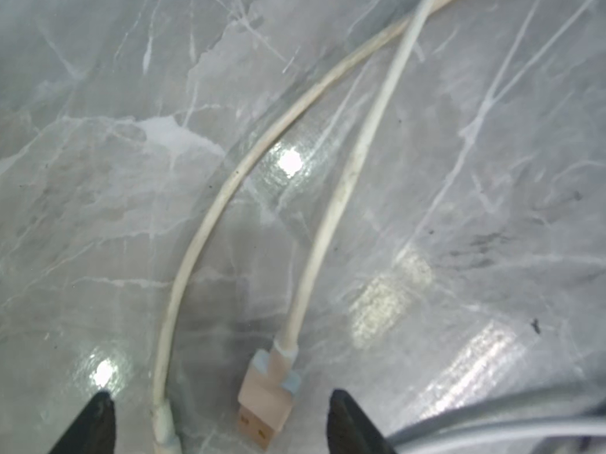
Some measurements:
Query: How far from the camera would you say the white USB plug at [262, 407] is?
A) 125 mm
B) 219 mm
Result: A
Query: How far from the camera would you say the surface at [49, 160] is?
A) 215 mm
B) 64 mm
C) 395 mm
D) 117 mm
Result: D
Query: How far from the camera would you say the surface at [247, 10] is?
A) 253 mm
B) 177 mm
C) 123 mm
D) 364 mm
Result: C
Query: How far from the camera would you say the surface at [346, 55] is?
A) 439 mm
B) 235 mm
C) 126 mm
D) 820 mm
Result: C
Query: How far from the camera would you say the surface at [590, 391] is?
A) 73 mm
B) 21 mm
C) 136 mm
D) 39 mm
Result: C
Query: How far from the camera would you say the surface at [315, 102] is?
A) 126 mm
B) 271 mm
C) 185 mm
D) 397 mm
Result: A
